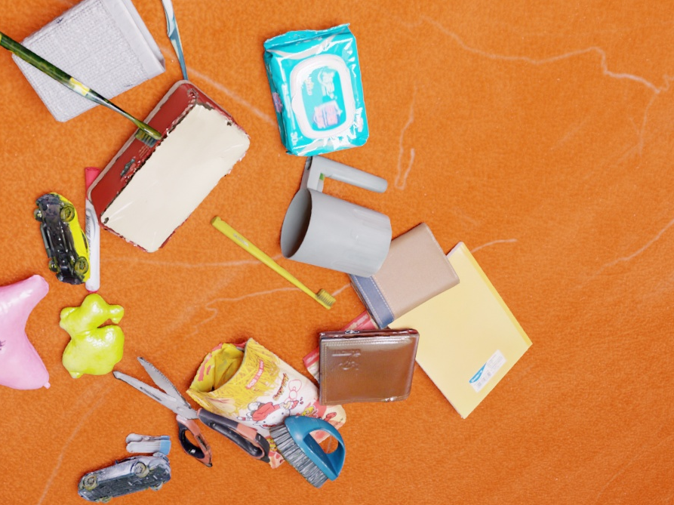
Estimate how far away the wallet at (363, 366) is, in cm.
86.2
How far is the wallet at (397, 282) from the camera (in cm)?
84.3
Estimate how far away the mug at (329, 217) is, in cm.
79.3
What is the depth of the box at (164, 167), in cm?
71.6
